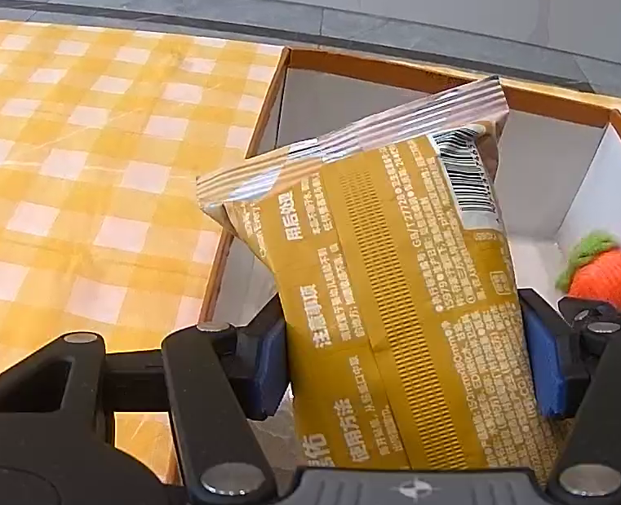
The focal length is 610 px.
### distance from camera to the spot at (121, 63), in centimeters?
52.2 cm

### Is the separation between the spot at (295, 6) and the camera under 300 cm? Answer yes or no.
yes

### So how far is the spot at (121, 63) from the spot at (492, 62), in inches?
51.0 in

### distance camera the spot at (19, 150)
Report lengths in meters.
0.416 m

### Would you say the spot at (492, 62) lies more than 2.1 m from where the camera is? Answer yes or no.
no

